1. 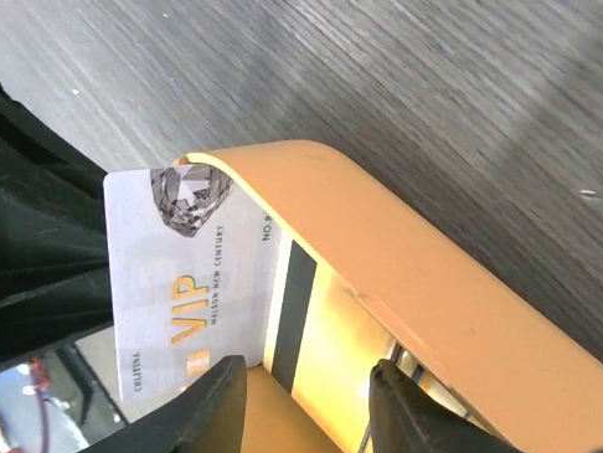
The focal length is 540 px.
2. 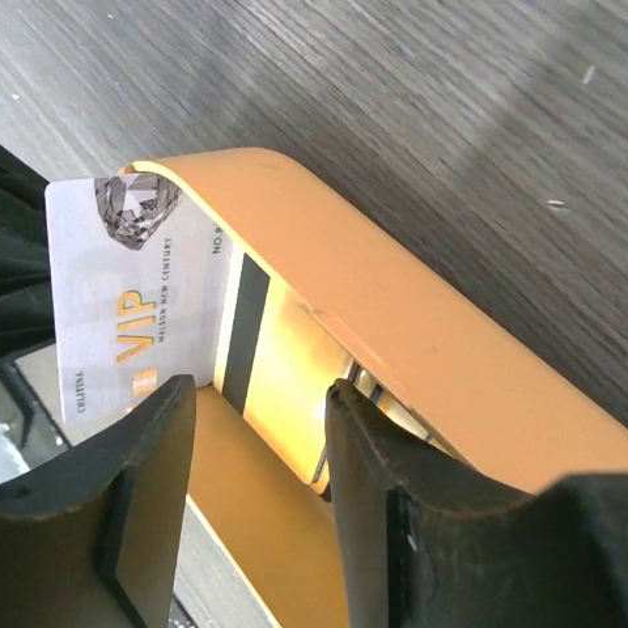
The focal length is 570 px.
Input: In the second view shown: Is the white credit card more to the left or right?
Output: left
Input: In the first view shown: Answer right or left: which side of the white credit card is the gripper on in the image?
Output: right
